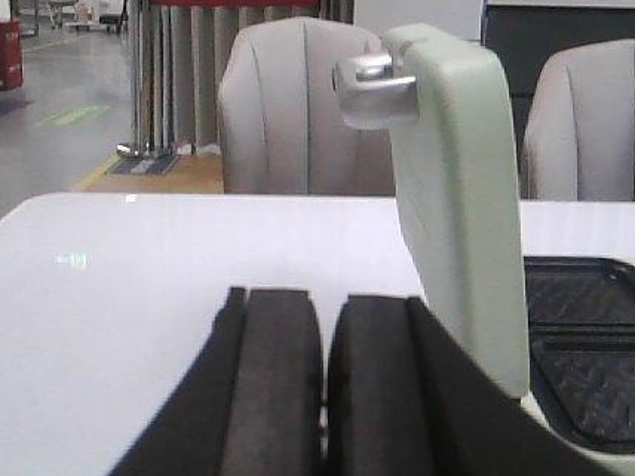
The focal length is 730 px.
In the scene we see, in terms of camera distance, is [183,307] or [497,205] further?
[183,307]

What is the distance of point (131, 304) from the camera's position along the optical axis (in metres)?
0.635

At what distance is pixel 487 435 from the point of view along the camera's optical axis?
7.9 cm

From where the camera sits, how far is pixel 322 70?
1742 mm

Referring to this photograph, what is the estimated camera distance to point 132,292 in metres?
0.657

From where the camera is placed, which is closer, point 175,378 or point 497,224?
point 497,224

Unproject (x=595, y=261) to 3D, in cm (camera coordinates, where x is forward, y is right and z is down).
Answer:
(58.3, 22.2, 1.9)

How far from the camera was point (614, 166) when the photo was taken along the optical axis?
4.510 ft

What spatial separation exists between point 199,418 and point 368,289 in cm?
59.2

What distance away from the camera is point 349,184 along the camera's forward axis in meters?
1.793

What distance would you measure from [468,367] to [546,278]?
50.1 centimetres

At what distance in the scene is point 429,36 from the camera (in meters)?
0.406

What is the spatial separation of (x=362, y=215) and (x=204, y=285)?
25.3cm

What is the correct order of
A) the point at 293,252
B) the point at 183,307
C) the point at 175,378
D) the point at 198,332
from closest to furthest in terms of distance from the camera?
the point at 175,378 < the point at 198,332 < the point at 183,307 < the point at 293,252

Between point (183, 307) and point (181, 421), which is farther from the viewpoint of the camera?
point (183, 307)

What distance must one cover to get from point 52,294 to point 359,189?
47.24 inches

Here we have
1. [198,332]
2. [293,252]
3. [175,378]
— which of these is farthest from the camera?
[293,252]

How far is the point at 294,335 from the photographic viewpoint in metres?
0.101

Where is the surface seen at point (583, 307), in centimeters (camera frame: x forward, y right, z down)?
(51.8, 18.8, 4.9)

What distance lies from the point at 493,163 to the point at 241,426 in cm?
24.2

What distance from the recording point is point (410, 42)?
40.0cm

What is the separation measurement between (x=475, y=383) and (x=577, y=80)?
4.528ft

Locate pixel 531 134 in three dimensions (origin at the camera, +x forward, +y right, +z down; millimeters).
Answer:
(1296, 387, -187)
